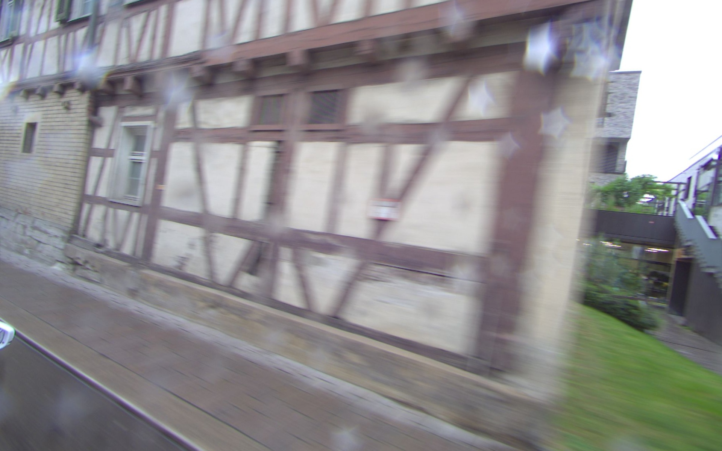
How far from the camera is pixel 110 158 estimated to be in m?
6.52

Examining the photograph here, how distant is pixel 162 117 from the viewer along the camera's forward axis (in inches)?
228

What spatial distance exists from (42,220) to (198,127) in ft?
16.3

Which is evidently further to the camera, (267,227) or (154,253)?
(154,253)

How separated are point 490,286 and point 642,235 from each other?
20.8 m

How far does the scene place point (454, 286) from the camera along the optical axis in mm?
3249

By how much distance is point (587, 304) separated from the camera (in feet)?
35.2

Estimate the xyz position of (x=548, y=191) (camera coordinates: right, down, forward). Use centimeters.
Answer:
(148, -34, 296)

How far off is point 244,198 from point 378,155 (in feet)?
6.31

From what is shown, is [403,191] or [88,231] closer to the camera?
[403,191]

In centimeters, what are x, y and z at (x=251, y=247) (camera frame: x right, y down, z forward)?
(-136, 14, 451)

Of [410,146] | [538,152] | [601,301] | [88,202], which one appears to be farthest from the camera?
[601,301]

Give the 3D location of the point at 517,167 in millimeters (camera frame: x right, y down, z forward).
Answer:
(1286, -545, 3074)

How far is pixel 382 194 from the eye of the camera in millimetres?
3710

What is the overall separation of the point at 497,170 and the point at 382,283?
144 centimetres

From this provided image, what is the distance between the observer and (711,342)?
458 inches

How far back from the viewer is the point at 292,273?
4.18 metres

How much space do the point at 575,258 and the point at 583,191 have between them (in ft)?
1.61

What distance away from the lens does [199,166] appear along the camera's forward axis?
5.20m

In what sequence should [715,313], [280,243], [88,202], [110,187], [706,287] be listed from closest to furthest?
[280,243] < [110,187] < [88,202] < [715,313] < [706,287]

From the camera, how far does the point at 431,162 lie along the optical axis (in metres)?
3.43

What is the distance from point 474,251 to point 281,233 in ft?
7.24
